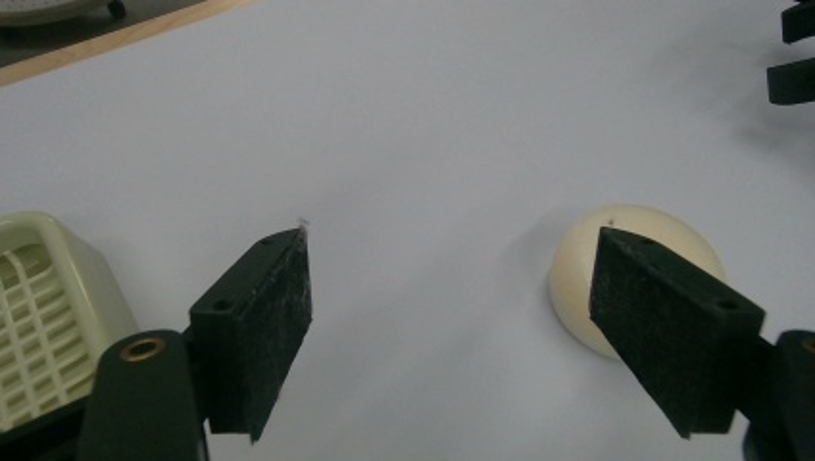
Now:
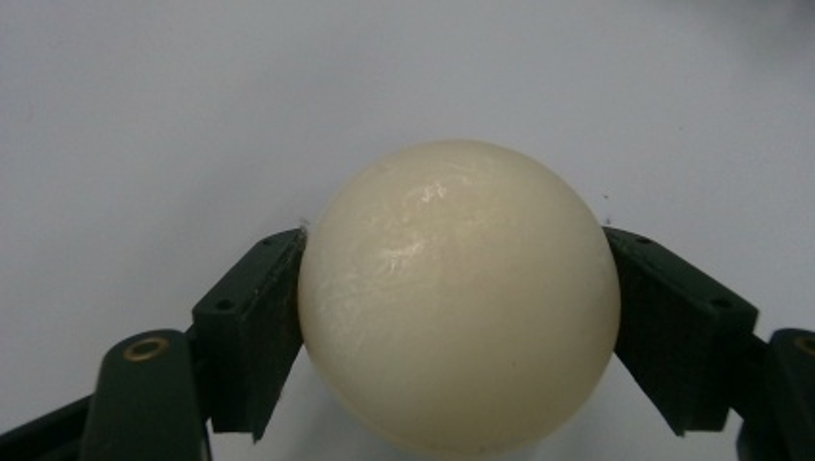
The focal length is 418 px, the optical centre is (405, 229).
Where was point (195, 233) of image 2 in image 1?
[428, 237]
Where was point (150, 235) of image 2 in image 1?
[397, 232]
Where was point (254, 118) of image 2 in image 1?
[470, 175]
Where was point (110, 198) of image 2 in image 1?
[371, 205]
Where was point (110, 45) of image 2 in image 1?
[375, 117]
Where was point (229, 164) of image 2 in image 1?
[452, 200]
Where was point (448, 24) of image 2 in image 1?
[603, 143]
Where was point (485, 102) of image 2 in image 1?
[631, 194]
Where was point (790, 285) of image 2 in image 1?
out of view
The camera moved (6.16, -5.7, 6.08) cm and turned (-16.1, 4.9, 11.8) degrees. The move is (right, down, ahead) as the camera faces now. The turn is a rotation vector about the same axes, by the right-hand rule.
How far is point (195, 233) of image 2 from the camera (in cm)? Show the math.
In image 1: (428, 237)
Lens distortion: small
Without the rotation = (428, 237) rotated by (16.1, -4.9, -11.8) degrees = (381, 116)
Disparity in x = 381 - 195 = 186 px
Pixels from centre = 381 - 405 = -24 px
Depth = (focal length * move right - pixels from centre * move ahead) / disparity = (418 * 6.16 - (-24) * 6.08) / 186 = (2574.88 - (-145.92)) / 186 = 2720.8 / 186 = 14.6 cm
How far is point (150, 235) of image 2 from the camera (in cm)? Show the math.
In image 1: (397, 232)
Lens distortion: small
Without the rotation = (397, 232) rotated by (16.1, -4.9, -11.8) degrees = (348, 118)
Disparity in x = 348 - 150 = 198 px
Pixels from centre = 348 - 405 = -57 px
Depth = (focal length * move right - pixels from centre * move ahead) / disparity = (418 * 6.16 - (-57) * 6.08) / 198 = (2574.88 - (-346.56)) / 198 = 2921.44 / 198 = 14.8 cm
